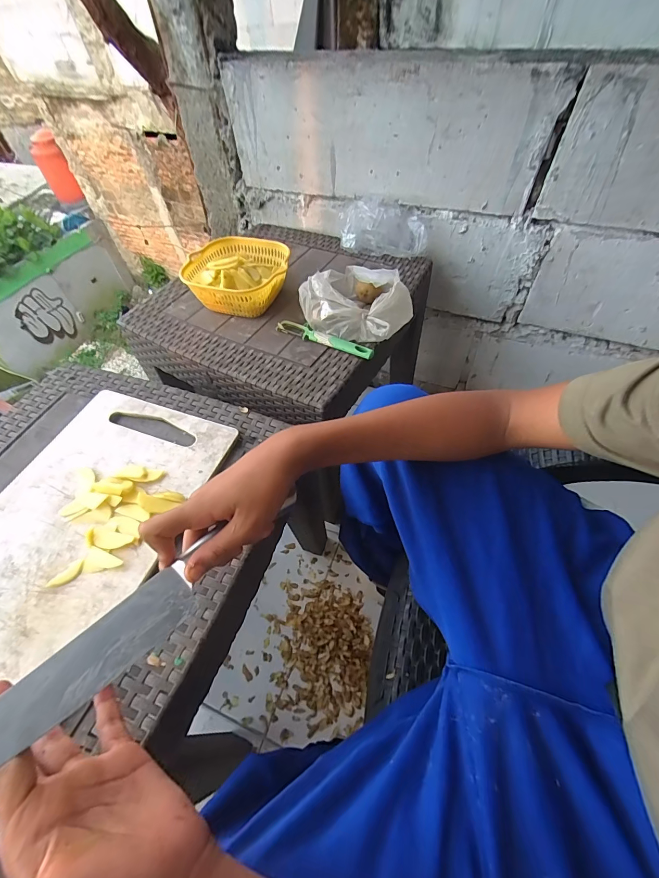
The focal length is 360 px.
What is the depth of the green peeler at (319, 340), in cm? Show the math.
Endpoints: (278, 322), (372, 356)
True span ≈ 16.5 cm
Apparent span = √((372 − 278)² + (356 − 322)²) = 100 px
Distance = focal length × true span / apparent span = 360 × 16.5 / 100 = 59.4 cm
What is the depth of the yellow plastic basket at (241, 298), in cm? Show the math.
Endpoints: (178, 275), (286, 275)
True span ≈ 19.6 cm
Apparent span = 286 − 178 = 108 px
Distance = focal length × true span / apparent span = 360 × 19.6 / 108 = 65.3 cm
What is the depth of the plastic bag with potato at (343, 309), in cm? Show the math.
Endpoints: (299, 304), (412, 304)
True span ≈ 18.8 cm
Apparent span = 412 − 299 = 113 px
Distance = focal length × true span / apparent span = 360 × 18.8 / 113 = 59.9 cm
